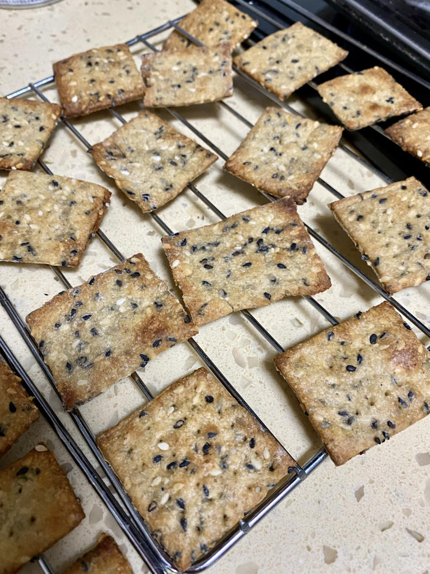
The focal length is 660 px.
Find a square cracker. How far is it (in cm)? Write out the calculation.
Pixel: (194, 464)
Endpoints: (183, 378), (204, 552)
Size in the image = √((204 - 183)² + (552 - 378)²) = 175 px
Real size ≈ 5.2 cm
Depth = focal length · real size / size in the image = 660 · 5.2 / 175 = 19.6 cm
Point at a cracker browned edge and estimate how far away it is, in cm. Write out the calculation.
Pixel: (303, 235)
Endpoints: (170, 269), (312, 242)
Size in the image = √((312 - 170)² + (269 - 242)²) = 145 px
Real size ≈ 5.1 cm
Depth = focal length · real size / size in the image = 660 · 5.1 / 145 = 23.2 cm
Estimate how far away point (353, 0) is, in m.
0.27
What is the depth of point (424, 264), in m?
0.23
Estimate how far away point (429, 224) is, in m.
0.23
